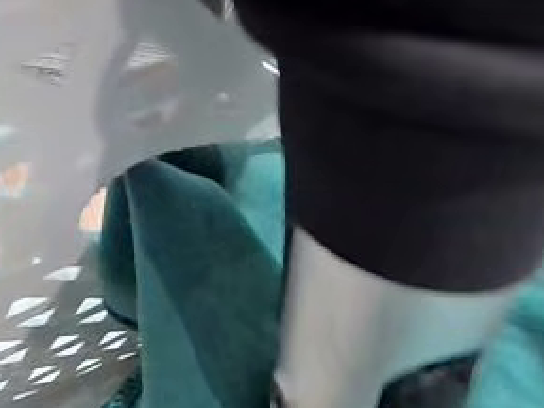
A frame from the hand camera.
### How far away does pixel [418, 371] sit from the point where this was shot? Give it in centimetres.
Roughly 7.7cm.

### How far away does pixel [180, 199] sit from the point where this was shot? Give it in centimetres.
Roughly 10.8cm.

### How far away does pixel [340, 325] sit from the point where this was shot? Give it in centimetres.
Roughly 7.4cm.

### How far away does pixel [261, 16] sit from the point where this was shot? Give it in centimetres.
Roughly 5.9cm.

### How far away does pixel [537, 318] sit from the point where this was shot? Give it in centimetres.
Roughly 12.8cm.

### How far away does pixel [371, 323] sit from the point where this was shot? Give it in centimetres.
Roughly 7.3cm.

